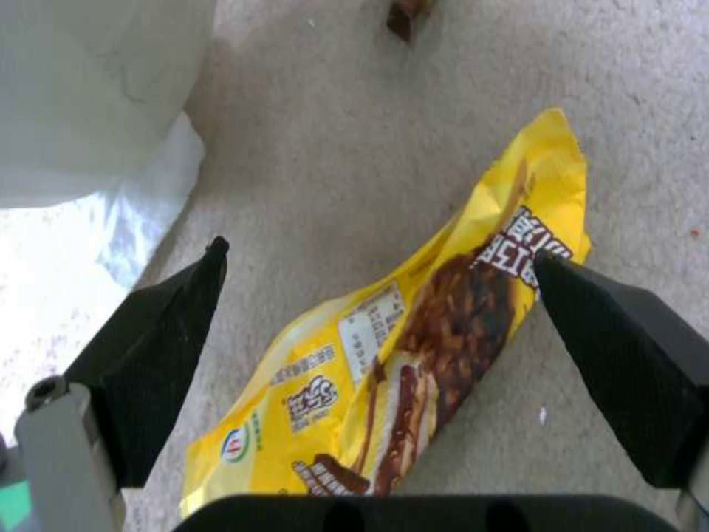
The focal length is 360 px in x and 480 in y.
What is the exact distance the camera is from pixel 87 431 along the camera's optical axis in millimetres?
66

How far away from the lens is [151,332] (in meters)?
0.084

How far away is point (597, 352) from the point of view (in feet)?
0.304

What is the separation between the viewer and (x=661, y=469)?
0.075 meters

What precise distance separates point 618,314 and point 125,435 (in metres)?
0.115

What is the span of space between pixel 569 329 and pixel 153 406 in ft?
0.371

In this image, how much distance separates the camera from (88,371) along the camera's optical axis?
7.4 cm

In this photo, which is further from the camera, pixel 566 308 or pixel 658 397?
pixel 566 308

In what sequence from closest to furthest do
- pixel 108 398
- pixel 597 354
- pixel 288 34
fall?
pixel 108 398 < pixel 597 354 < pixel 288 34

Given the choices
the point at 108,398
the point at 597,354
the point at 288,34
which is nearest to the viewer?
the point at 108,398

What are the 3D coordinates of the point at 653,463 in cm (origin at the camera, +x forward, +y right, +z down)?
(7.6, 6.5, 3.2)

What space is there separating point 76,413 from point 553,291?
12.4 cm

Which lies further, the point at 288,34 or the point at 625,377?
the point at 288,34

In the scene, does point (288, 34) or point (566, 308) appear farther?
point (288, 34)

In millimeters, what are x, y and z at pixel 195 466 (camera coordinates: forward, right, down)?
(162, -73, 68)

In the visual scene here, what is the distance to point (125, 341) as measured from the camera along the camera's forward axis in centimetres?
8.1

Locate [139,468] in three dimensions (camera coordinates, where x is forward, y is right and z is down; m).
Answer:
(0.080, -0.049, 0.034)

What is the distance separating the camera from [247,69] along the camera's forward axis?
0.252 metres

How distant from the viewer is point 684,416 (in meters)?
0.069

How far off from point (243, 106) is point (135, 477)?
207mm

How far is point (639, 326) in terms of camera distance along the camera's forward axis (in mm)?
80
